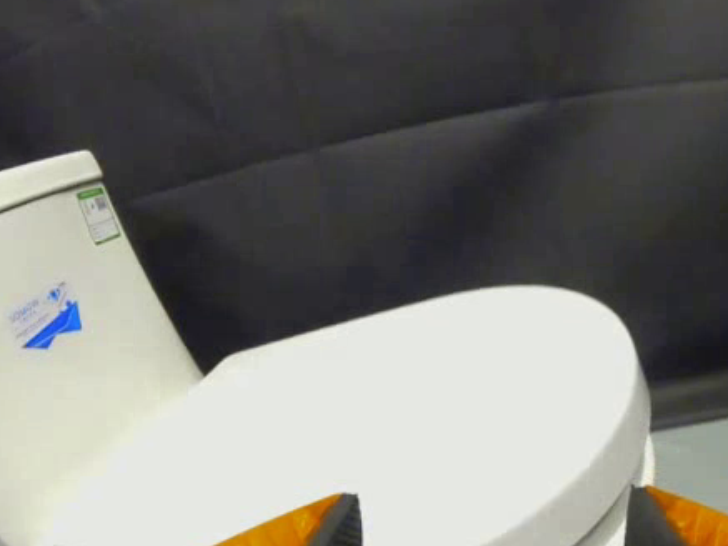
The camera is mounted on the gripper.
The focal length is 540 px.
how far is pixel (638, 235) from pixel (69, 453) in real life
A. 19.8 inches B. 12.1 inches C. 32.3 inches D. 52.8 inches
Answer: C. 32.3 inches
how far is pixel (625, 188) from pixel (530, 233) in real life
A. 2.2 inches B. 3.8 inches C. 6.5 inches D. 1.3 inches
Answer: C. 6.5 inches
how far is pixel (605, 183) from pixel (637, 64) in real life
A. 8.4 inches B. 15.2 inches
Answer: A. 8.4 inches
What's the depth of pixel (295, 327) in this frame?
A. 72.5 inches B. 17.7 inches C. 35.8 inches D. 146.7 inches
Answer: C. 35.8 inches
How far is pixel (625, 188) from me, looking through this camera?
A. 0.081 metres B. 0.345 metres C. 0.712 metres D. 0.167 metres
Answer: C. 0.712 metres
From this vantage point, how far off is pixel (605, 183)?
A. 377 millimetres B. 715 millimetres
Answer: B. 715 millimetres
